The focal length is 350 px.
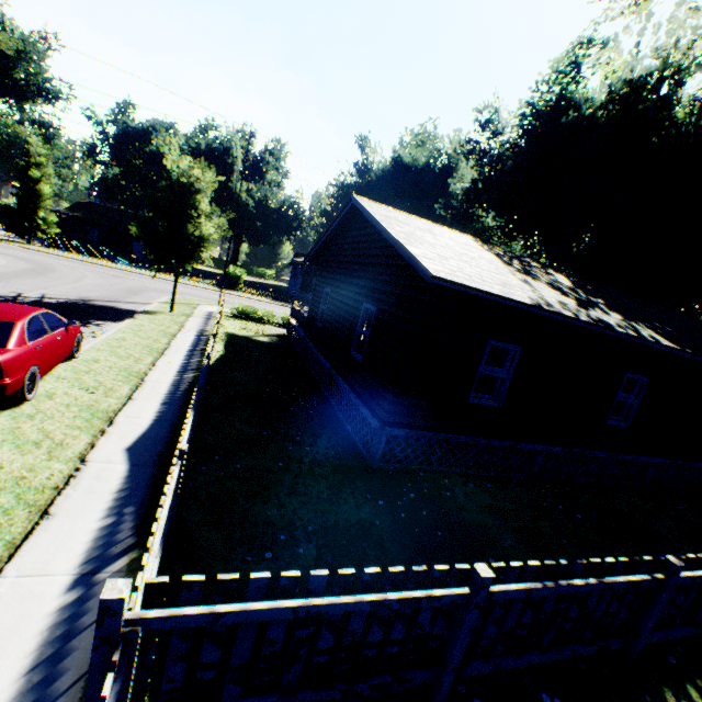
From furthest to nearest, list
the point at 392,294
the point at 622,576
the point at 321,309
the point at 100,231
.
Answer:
1. the point at 100,231
2. the point at 321,309
3. the point at 392,294
4. the point at 622,576

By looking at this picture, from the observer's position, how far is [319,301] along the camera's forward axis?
15.4 meters

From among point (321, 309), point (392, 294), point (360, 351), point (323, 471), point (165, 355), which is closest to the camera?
point (323, 471)

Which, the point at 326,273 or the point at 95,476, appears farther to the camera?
the point at 326,273

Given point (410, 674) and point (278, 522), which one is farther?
point (278, 522)

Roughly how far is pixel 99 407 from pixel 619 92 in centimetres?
3197

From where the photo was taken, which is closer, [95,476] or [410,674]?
[410,674]

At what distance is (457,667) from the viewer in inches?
142

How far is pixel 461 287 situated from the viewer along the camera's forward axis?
6277 mm

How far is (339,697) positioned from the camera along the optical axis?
10.8ft

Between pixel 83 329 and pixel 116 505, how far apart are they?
10319 mm

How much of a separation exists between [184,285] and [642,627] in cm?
3515

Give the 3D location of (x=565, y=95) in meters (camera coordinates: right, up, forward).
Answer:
(15.58, 18.53, 25.50)

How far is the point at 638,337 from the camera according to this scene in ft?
25.8

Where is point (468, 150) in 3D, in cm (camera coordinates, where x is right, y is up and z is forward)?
(1072, 1821, 3192)

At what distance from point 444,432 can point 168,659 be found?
22.9 ft

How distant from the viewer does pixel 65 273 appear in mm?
22484

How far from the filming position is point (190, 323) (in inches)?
693

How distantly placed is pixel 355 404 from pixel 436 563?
433 centimetres

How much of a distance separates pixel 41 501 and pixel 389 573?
4832 mm

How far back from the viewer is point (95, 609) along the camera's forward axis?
364 cm

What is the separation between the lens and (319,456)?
319 inches

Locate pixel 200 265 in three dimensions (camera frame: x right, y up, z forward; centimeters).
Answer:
(-2935, 1654, 6831)
